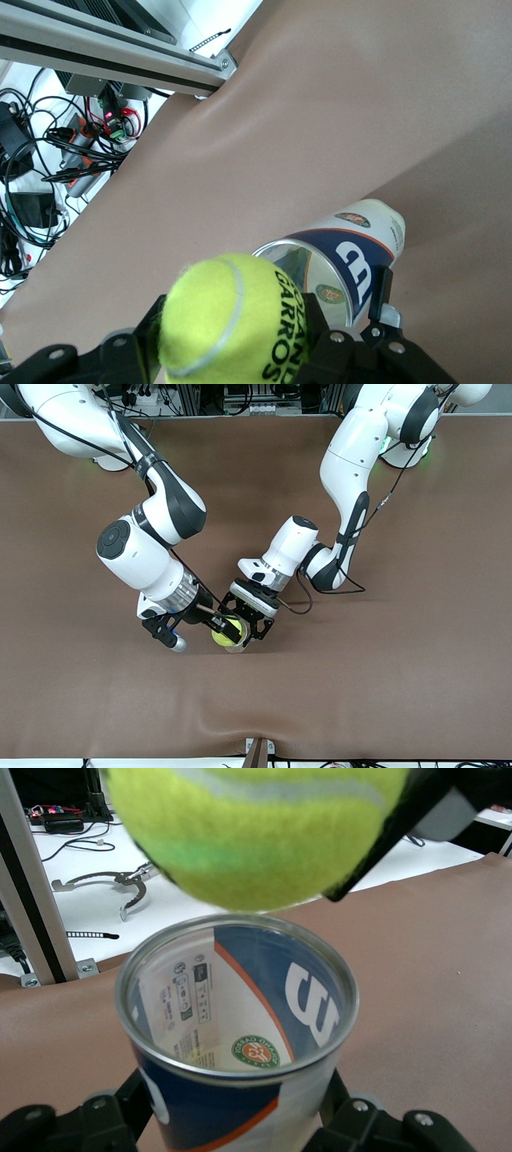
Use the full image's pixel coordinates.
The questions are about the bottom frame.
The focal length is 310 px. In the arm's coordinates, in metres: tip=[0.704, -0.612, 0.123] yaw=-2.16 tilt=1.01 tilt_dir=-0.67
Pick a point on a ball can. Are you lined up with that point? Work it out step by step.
Ball can: at (241, 1032)
Spot straight below the gripper: (238, 1080)
Error right in the image ≈ 0.000 m
Error up in the image ≈ 0.020 m
Image right, in the arm's axes = (cos(yaw), sin(yaw)) = (cos(-2.16), sin(-2.16)) = (-0.556, -0.831)
Image up, in the arm's axes = (-sin(yaw), cos(yaw)) = (0.831, -0.556)
Move = error right × image right + error up × image up = 0.000 × (-0.556, -0.831) + 0.020 × (0.831, -0.556) = (0.017, -0.011) m
Target = tip + move = (0.704, -0.612) + (0.017, -0.011) = (0.721, -0.623) m
Length of the move = √(0.017² + (-0.011)²) = 0.02025 m
Lined up (within 0.02 m)? 0.02025 ≥ 0.02, so no
